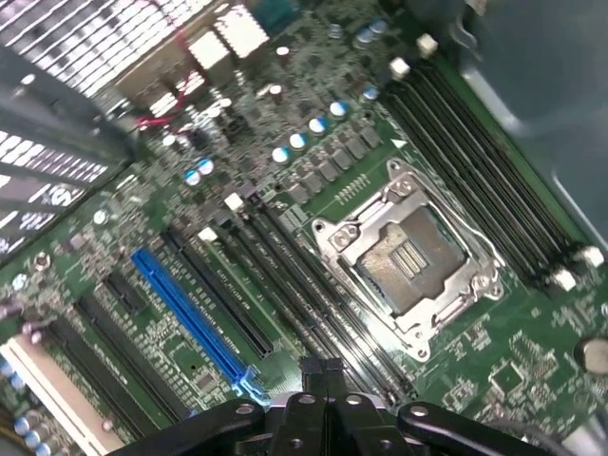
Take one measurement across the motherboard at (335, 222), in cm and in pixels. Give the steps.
Actual span ≈ 30.5 cm
Edge pixels: (41, 232), (568, 215)
Span in the image = √((568 - 41)² + (232 - 215)²) = 527 px
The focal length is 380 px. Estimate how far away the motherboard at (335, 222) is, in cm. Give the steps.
Depth = focal length · actual span / span in the image = 380 · 30.5 / 527 = 22.0 cm
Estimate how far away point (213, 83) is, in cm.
20.4
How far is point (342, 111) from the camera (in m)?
0.208
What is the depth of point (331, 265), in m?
0.214
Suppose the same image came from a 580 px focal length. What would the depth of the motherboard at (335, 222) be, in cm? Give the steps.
Depth = focal length · actual span / span in the image = 580 · 30.5 / 527 = 33.6 cm
